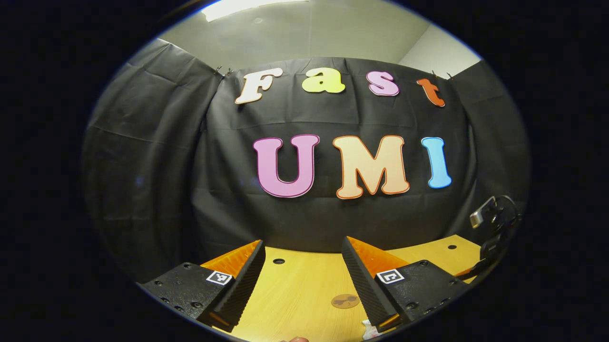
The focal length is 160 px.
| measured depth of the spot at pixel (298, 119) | 69 cm. |
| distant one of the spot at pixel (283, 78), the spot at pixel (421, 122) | The spot at pixel (283, 78). |
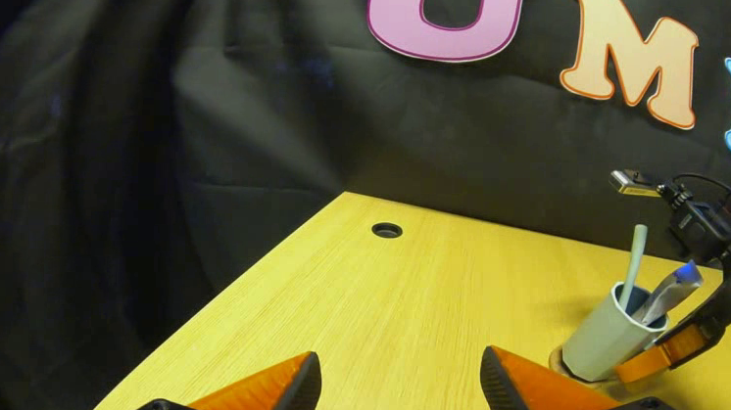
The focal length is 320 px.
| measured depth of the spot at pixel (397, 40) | 50 cm. |
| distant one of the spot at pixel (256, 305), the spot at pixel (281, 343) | The spot at pixel (256, 305). |
